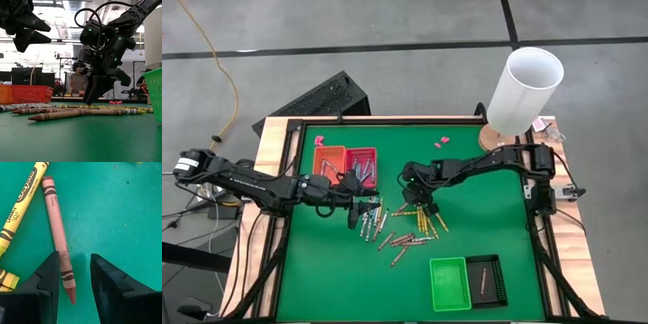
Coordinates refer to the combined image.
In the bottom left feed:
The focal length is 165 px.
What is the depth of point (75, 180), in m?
0.128
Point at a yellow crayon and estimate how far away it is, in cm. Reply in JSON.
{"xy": [21, 200], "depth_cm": 11.2}
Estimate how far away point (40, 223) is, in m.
0.118
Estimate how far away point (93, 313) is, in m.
0.115
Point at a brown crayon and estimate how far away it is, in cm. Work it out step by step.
Pixel: (58, 232)
Opposite edges: (46, 177), (73, 303)
Apparent size = √((73 - 46)² + (303 - 177)²) = 129 px
Physical size ≈ 9.1 cm
Distance = focal length · physical size / apparent size = 165 · 9.1 / 129 = 11.6 cm
